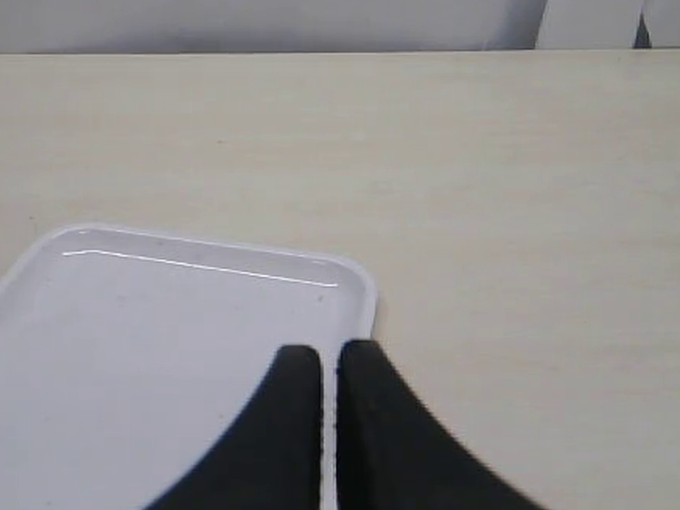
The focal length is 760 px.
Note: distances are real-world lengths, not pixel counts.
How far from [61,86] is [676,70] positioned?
1.774 feet

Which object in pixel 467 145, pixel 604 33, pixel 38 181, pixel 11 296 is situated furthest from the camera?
pixel 604 33

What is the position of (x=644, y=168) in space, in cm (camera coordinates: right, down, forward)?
(21.6, -6.2, 55.9)

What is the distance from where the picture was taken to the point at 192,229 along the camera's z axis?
0.466 metres

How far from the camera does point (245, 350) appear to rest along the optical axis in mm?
387

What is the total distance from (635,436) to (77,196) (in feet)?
1.144

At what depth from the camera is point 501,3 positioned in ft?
2.364

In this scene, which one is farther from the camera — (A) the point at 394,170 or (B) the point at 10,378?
(A) the point at 394,170

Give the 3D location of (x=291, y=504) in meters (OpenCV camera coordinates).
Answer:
(-0.004, 0.023, 0.072)

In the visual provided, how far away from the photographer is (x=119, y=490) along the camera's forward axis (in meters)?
0.319

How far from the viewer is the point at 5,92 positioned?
0.600m

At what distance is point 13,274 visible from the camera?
1.335ft

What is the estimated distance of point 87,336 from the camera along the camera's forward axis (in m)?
0.387

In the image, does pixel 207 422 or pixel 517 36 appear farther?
pixel 517 36

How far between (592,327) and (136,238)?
0.844ft

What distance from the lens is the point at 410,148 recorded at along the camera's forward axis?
0.565 meters

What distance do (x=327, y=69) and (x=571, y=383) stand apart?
388 millimetres

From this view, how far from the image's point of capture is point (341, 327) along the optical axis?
404 millimetres

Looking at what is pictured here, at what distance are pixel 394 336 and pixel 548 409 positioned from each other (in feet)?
0.268

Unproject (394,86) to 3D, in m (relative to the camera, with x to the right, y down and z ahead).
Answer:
(0.046, -0.144, 0.651)

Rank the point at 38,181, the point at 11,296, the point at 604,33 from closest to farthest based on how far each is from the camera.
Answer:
the point at 11,296 < the point at 38,181 < the point at 604,33

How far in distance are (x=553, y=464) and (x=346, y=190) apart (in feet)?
0.760

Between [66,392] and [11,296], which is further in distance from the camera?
[11,296]
